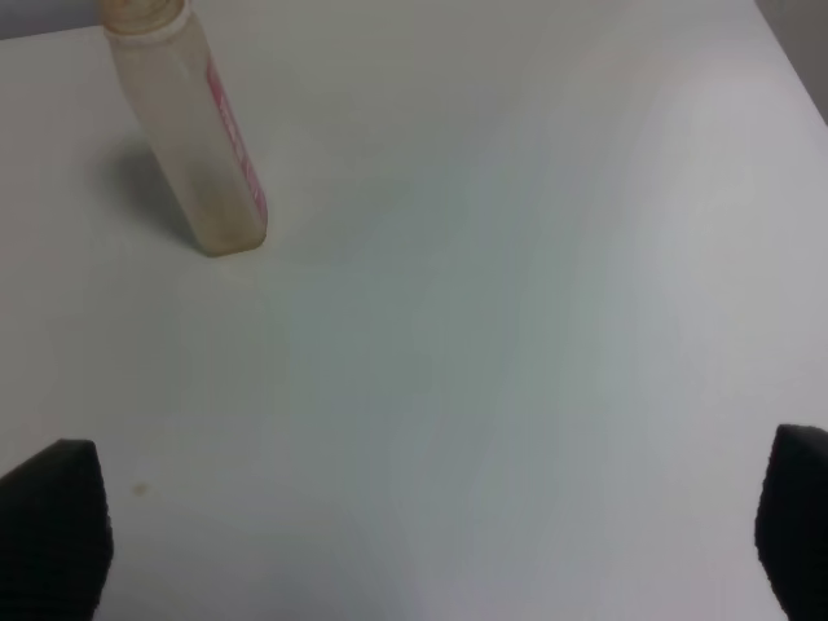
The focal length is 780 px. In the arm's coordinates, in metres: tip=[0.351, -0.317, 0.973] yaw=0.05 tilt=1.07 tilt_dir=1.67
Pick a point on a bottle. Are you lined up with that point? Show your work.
Bottle: pixel (164, 65)
Spot straight below the gripper: below the picture
Error right in the picture ≈ -0.113 m
Error up in the picture ≈ 0.239 m
Picture right, in the arm's axes = (cos(yaw), sin(yaw)) = (cos(0.05), sin(0.05)) = (0.999, 0.050)
Picture up, in the arm's axes = (-sin(yaw), cos(yaw)) = (-0.050, 0.999)
Move = error right · picture right + error up · picture up = -0.113 · (0.999, 0.050) + 0.239 · (-0.050, 0.999) = (-0.125, 0.233) m
Target = tip + move = (0.351, -0.317) + (-0.125, 0.233) = (0.226, -0.084) m
Distance to move = √((-0.125)² + 0.233²) = 0.264 m
Lined up (within 0.02 m)? 0.264 ≥ 0.02, so no
